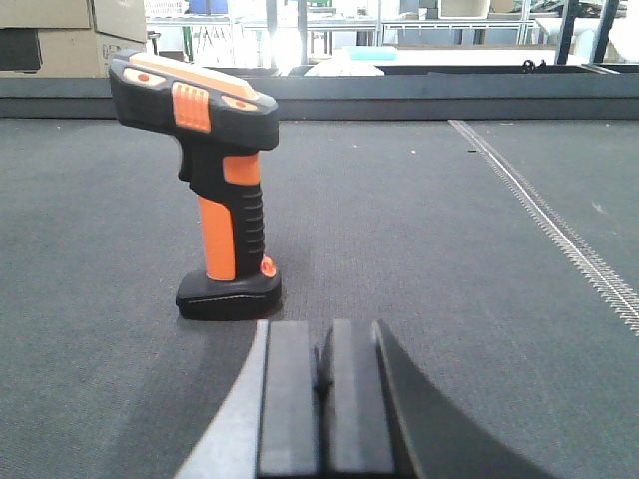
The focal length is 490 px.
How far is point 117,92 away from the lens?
0.283 meters

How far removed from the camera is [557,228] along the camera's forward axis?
0.511 metres

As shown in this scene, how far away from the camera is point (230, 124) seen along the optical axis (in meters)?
0.295

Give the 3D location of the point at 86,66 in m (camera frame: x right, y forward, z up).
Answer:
(-0.446, 0.957, 0.305)

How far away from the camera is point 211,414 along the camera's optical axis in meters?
0.291

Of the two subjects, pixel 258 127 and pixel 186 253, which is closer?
pixel 258 127

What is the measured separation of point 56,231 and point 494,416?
0.448 m

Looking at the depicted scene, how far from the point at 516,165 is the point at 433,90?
286 millimetres

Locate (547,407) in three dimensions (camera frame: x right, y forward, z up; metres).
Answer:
(0.133, 0.291, -0.106)

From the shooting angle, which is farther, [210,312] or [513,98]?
[513,98]

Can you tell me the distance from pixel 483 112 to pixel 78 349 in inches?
31.83

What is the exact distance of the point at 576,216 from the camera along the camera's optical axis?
0.536 metres

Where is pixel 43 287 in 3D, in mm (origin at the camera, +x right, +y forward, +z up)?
(-230, 416, -52)

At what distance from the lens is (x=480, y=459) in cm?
7.0

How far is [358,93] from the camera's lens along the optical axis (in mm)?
923

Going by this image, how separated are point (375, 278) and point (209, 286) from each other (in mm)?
143

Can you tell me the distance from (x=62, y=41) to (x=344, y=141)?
0.577m

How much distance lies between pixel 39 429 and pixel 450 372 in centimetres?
24.5

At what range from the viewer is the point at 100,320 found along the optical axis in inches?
14.74

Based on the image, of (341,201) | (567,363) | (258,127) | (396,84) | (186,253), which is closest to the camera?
(258,127)

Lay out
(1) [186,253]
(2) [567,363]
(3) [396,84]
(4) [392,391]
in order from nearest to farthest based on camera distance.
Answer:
(4) [392,391], (2) [567,363], (1) [186,253], (3) [396,84]

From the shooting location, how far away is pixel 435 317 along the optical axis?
372 mm

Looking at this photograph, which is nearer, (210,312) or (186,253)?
(210,312)
